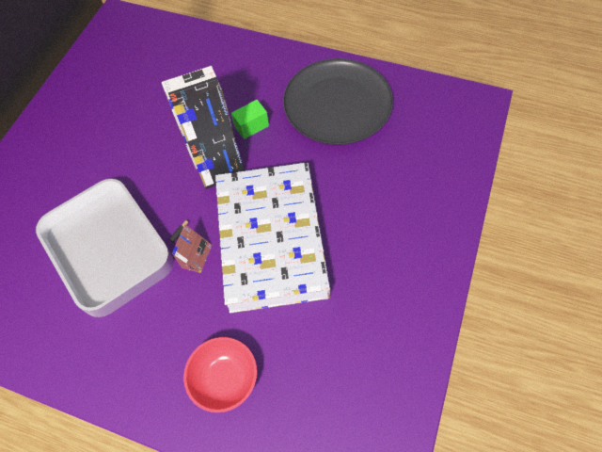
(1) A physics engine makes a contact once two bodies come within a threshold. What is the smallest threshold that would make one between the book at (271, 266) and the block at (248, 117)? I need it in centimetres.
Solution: 8
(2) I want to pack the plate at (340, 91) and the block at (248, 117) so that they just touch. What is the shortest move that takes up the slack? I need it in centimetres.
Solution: 3
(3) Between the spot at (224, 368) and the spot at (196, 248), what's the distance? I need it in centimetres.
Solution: 17
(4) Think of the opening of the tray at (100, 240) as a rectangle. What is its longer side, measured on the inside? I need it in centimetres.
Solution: 17
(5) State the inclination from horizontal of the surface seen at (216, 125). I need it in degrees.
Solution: 76
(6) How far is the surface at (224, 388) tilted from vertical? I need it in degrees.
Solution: 90
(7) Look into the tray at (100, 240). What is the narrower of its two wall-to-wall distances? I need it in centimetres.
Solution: 13
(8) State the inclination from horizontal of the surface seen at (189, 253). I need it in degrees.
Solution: 61
